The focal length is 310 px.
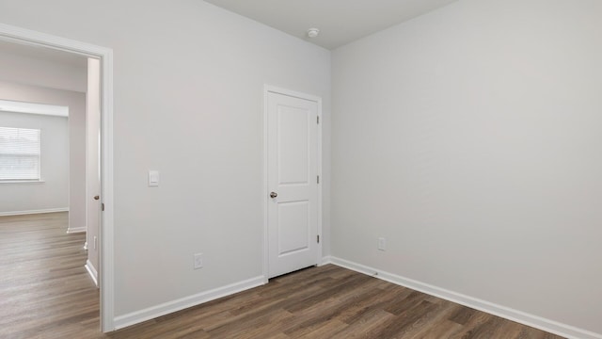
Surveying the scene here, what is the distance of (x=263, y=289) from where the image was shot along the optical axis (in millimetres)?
3123

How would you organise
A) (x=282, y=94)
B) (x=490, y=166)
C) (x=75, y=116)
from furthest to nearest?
1. (x=75, y=116)
2. (x=282, y=94)
3. (x=490, y=166)

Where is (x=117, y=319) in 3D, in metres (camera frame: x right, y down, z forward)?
(-1.41, 1.15, 2.34)

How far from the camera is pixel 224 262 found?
298cm

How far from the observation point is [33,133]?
817 centimetres

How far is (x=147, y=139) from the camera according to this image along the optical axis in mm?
2510

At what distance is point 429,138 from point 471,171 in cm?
51

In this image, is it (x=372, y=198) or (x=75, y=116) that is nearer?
(x=372, y=198)

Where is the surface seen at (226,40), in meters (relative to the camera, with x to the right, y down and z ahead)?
(-0.73, -1.26, 3.00)

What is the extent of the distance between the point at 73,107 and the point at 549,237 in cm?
737

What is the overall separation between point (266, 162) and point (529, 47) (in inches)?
99.8

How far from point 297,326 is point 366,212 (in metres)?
1.63

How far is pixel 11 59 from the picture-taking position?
3988 millimetres

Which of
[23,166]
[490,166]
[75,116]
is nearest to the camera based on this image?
[490,166]

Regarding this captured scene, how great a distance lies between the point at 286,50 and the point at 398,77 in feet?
4.26

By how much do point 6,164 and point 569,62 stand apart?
11240 mm

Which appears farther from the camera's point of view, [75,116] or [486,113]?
[75,116]

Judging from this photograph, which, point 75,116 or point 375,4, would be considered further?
point 75,116

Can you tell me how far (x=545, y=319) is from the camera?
237cm

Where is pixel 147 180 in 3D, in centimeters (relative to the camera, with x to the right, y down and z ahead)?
(-127, 9, 251)

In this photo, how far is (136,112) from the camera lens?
2.45 metres

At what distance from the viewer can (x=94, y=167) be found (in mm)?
3646

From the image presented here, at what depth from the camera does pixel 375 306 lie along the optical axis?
8.97ft
